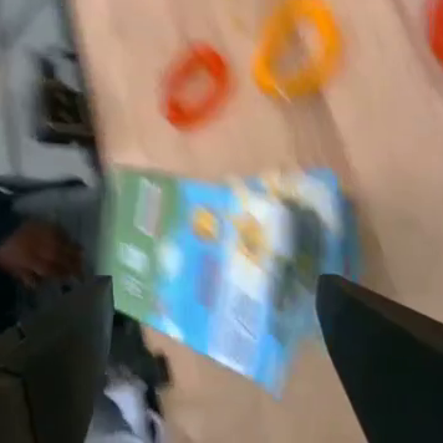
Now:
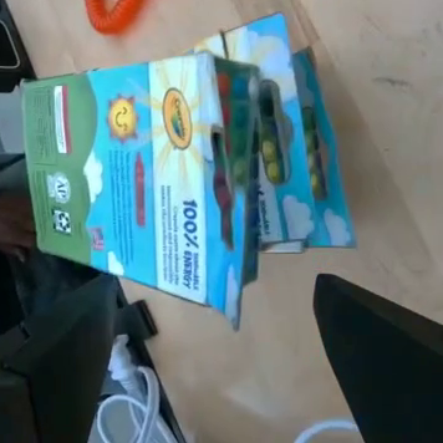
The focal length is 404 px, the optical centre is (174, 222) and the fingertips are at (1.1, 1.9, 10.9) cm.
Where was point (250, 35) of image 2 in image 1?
[306, 178]
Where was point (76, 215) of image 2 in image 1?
[148, 286]
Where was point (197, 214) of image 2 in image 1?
[254, 306]
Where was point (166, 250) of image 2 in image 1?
[223, 330]
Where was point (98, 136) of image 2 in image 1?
[182, 231]
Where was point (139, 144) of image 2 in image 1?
[215, 247]
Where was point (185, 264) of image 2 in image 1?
[238, 344]
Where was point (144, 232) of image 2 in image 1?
[207, 312]
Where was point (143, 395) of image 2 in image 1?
[151, 440]
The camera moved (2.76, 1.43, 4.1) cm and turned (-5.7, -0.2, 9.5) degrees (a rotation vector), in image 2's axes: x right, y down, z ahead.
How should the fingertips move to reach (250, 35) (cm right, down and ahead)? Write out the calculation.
Match in image 1: (306, 178)
Lens distortion: small
Corrected for the turn = (306, 178) rotated by (5.7, 0.2, -9.5) degrees = (297, 115)
Parallax in y = 115 - 35 = 80 px
Pixels from centre = 115 - 222 = -107 px
Depth = (focal length · move down - pixels from centre · move ahead) / parallax = (404 · 1.43 - (-107) · 4.1) / 80 = (577.72 - (-438.7)) / 80 = 1016.42 / 80 = 12.7 cm
Right of the camera = (x - centre x) · depth / focal length = (250 - 174) · 12.7 / 404 = 2.4 cm
Down from the camera = (y - centre y) · depth / focal length = (35 - 222) · 12.7 / 404 = -5.9 cm
From the fingertips = (right, down, depth) - fingertips = (2.4, -5.9, 12.7) - (1.1, 1.9, 10.9) = (1.3, -7.8, 1.8) cm
Between the fingers? no
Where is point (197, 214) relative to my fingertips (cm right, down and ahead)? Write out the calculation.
Match in image 1: (254, 306)
Lens distortion: small
Corrected for the turn = (254, 306) rotated by (5.7, 0.2, -9.5) degrees = (264, 251)
Parallax in x = 264 - 197 = 67 px
Pixels from centre = 264 - 174 = 90 px
Depth = (focal length · move right - pixels from centre · move ahead) / parallax = (404 · 2.76 - 90 · 4.1) / 67 = (1115.04 - 369) / 67 = 746.04 / 67 = 11.1 cm
Right of the camera = (x - centre x) · depth / focal length = (197 - 174) · 11.1 / 404 = 0.6 cm
Down from the camera = (y - centre y) · depth / focal length = (214 - 222) · 11.1 / 404 = -0.2 cm
From the fingertips = (right, down, depth) - fingertips = (0.6, -0.2, 11.1) - (1.1, 1.9, 10.9) = (-0.5, -2.1, 0.2) cm
Between the fingers? no
